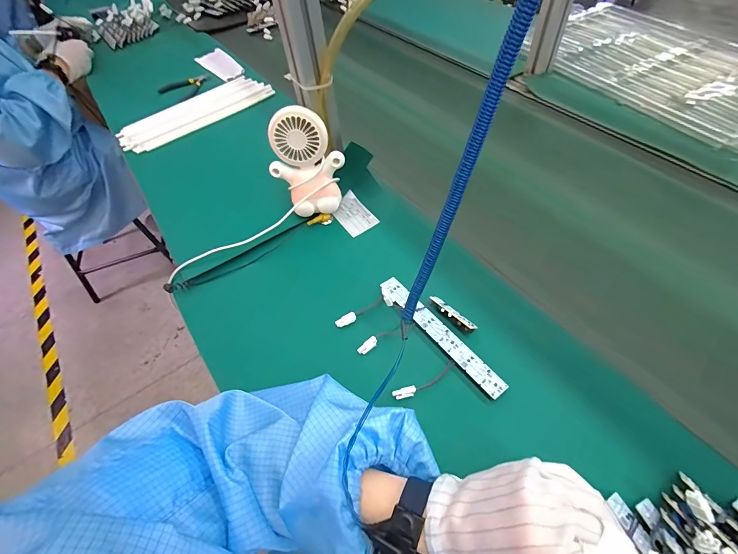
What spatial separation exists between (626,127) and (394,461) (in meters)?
0.72

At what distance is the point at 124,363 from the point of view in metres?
1.36

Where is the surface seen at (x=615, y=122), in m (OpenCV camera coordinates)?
(0.466, -0.292, 0.675)

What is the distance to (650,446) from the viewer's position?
36.5cm

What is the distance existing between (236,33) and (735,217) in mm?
1335

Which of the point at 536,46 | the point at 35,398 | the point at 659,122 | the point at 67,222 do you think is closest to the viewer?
the point at 659,122

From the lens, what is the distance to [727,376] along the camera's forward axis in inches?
23.95

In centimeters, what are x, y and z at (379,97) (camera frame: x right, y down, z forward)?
(2.7, -46.7, 93.0)

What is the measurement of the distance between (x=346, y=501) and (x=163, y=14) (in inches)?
64.55

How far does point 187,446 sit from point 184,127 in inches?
28.09

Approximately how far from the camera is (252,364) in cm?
45.5

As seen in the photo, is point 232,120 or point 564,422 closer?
point 564,422

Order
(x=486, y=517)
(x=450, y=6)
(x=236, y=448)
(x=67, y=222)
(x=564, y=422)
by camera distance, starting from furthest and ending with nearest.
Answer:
(x=67, y=222) > (x=450, y=6) > (x=564, y=422) > (x=236, y=448) > (x=486, y=517)

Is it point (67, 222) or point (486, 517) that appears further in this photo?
point (67, 222)

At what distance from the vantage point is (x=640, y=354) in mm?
698

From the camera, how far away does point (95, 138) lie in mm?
1138

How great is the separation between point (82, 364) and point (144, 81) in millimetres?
1064

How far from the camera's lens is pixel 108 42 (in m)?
1.19

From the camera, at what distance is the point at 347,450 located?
11.26 inches

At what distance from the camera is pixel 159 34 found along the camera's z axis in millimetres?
1168

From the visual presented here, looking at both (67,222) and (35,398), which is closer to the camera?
(67,222)

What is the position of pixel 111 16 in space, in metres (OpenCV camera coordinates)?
(-0.878, -0.889, 1.218)

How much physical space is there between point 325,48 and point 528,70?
554mm
